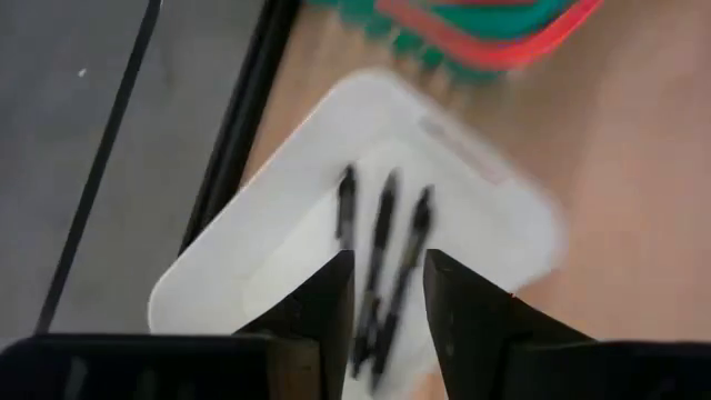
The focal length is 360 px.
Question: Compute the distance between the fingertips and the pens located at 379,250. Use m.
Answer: 0.137

